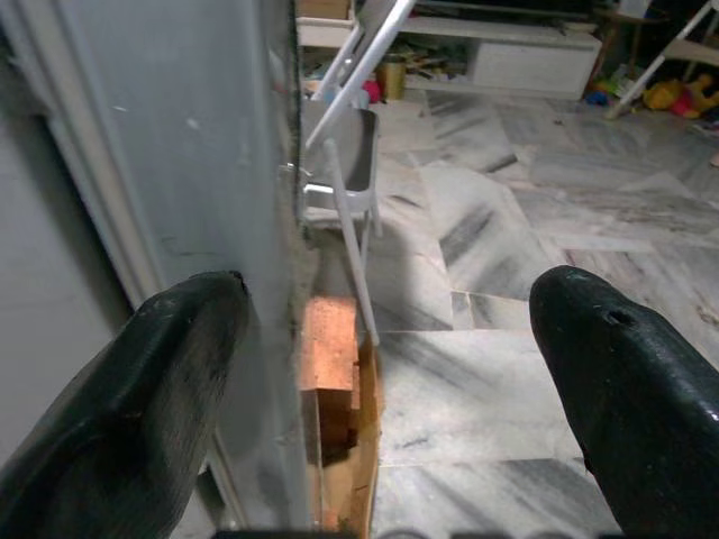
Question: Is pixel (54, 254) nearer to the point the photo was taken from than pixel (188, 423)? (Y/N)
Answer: N

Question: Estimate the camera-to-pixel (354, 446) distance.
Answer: About 85.1 cm

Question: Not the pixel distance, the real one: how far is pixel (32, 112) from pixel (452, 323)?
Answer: About 106.3 cm

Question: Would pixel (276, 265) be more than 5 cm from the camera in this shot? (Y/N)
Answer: Y

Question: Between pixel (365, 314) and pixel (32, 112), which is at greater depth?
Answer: Pixel (365, 314)

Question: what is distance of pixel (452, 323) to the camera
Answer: About 109.7 cm

